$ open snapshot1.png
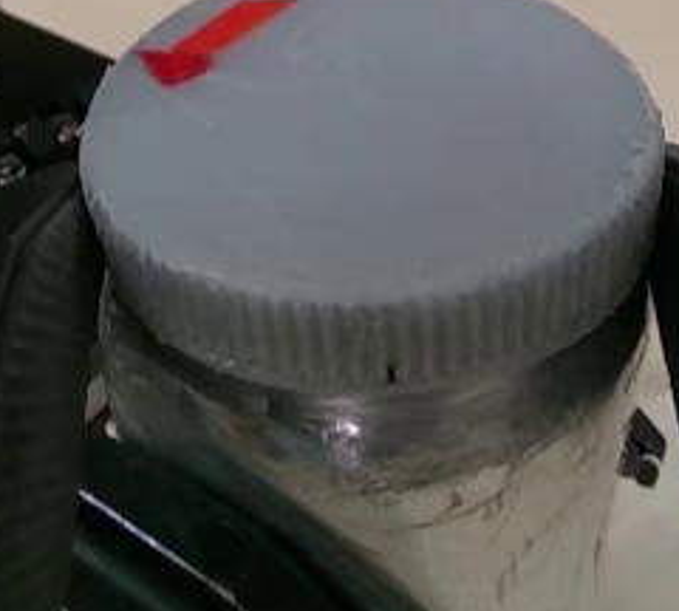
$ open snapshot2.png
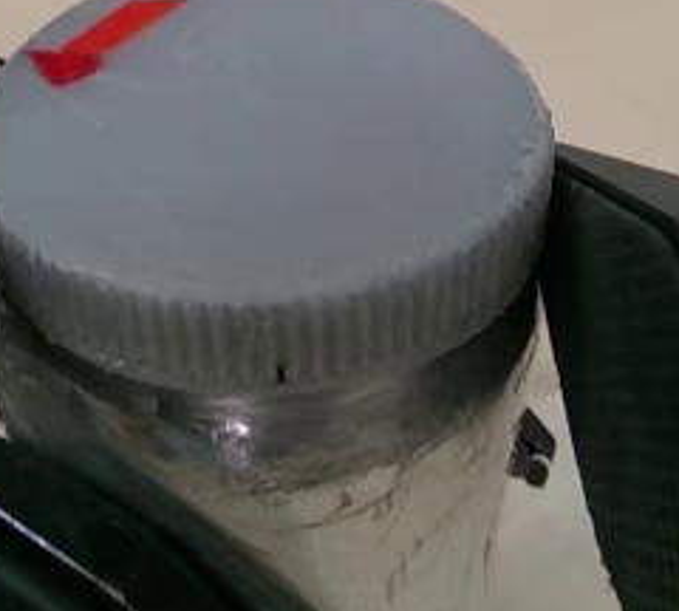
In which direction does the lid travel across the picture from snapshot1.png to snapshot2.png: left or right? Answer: left
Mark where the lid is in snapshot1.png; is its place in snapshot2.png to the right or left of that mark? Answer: left
